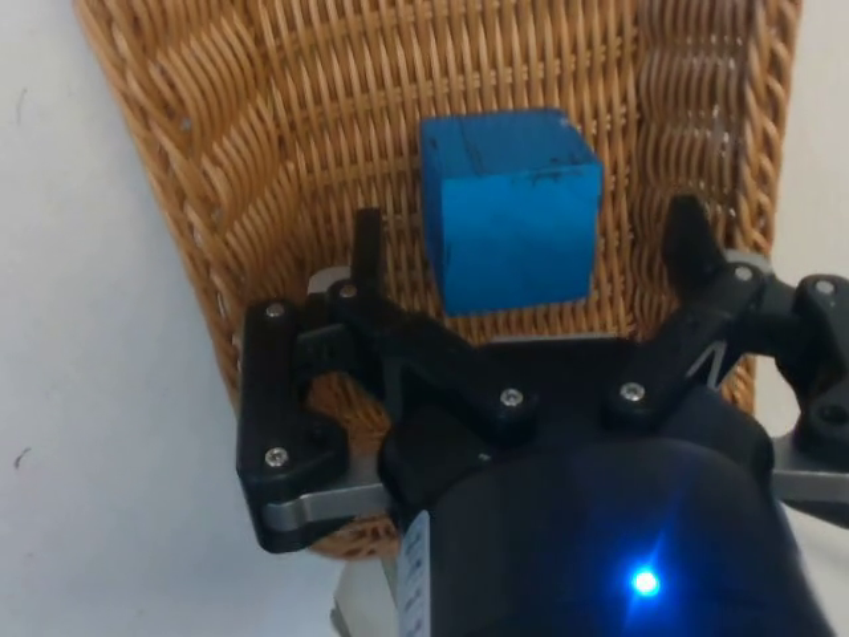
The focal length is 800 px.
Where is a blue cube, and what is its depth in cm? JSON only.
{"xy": [511, 179], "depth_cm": 23.7}
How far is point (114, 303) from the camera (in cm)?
33.0
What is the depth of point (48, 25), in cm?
26.5
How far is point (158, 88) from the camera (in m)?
0.225
